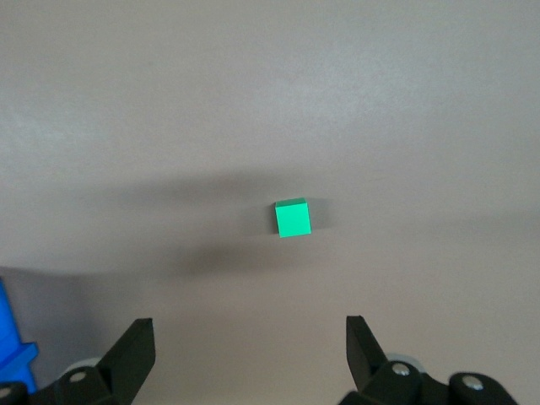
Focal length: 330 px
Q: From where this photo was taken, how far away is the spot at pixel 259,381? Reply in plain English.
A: Depth: 44.1 cm.
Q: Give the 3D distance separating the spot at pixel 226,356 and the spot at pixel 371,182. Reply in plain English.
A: Straight line: 29.4 cm.
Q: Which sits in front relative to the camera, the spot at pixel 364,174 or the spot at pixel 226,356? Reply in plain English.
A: The spot at pixel 364,174 is nearer.
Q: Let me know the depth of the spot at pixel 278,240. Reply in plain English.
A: The spot at pixel 278,240 sits about 39.8 cm away.
